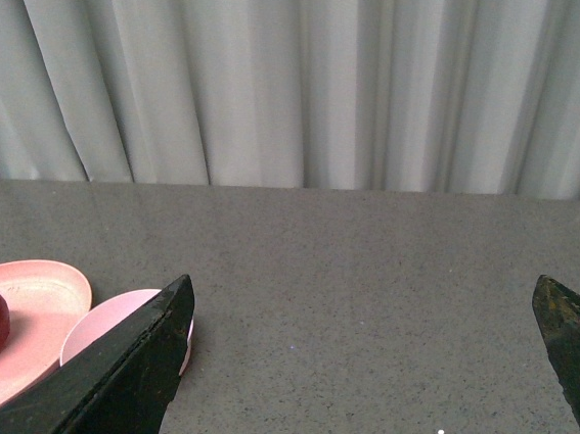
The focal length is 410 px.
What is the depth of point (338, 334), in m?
0.450
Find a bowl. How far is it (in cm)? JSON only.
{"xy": [113, 310], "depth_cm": 43.5}
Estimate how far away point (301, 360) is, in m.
0.421
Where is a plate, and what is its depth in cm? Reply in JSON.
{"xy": [47, 293], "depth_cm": 50.6}
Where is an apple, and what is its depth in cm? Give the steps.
Location: (1, 311)
Endpoints: (2, 296), (2, 348)
Apparent size = 348 − 296 = 52 px
True size ≈ 5.6 cm
Depth = focal length × true size / apparent size = 410 × 5.6 / 52 = 44.2 cm
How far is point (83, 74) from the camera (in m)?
0.639
